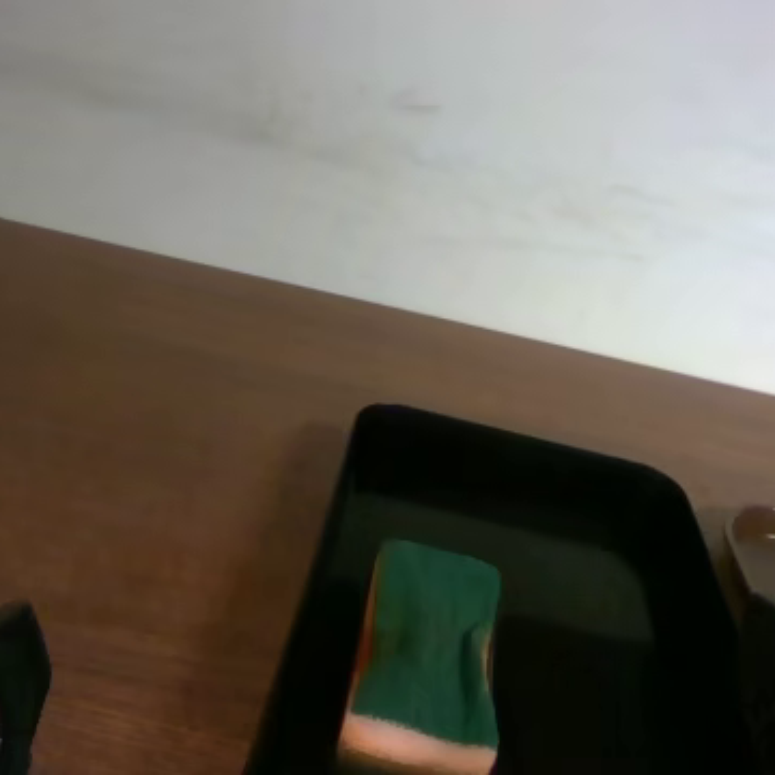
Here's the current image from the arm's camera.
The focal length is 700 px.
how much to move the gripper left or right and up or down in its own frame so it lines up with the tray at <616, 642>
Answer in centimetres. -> 10.6 centimetres right, then 18.5 centimetres down.
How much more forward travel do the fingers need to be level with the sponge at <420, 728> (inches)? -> Approximately 3.7 inches.
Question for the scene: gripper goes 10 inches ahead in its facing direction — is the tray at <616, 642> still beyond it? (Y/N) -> N.
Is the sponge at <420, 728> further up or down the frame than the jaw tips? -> Down.
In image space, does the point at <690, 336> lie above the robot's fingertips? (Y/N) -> Y.
